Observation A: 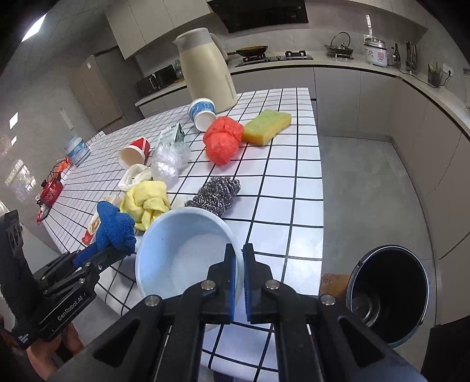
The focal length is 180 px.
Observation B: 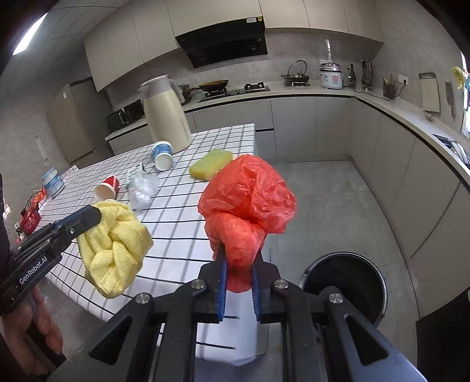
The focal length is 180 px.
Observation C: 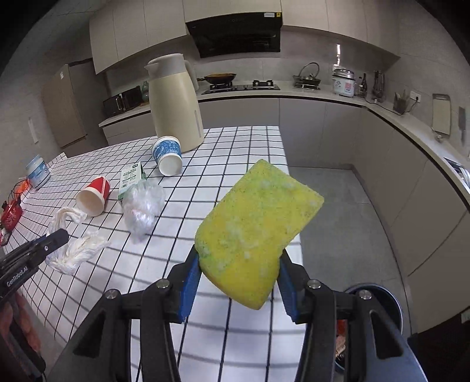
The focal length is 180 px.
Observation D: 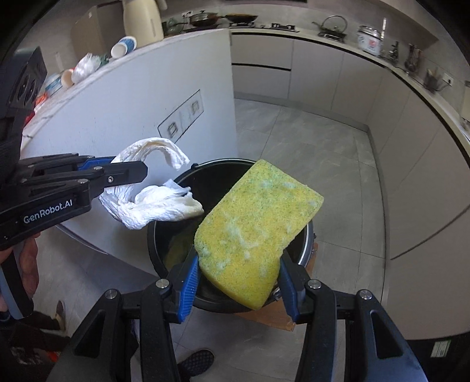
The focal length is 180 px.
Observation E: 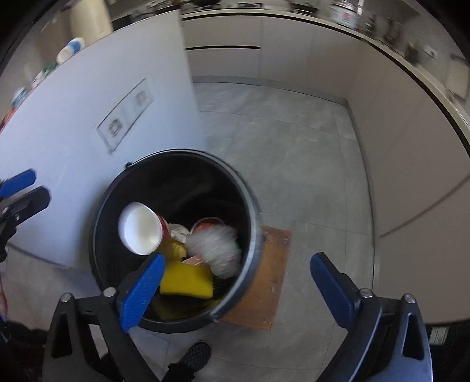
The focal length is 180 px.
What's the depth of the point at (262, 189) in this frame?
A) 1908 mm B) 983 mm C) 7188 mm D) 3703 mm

B

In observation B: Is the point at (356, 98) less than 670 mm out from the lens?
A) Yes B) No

B

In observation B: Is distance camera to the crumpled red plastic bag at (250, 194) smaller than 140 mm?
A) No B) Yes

B

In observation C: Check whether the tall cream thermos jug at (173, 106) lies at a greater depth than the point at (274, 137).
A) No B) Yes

A

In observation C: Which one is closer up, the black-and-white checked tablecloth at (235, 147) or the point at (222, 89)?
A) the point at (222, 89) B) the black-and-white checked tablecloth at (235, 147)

B

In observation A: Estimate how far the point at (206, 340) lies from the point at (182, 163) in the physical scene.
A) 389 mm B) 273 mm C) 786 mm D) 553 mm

B

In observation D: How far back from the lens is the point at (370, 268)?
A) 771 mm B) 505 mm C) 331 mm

A

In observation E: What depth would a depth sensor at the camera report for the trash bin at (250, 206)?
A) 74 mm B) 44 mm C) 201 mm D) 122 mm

C

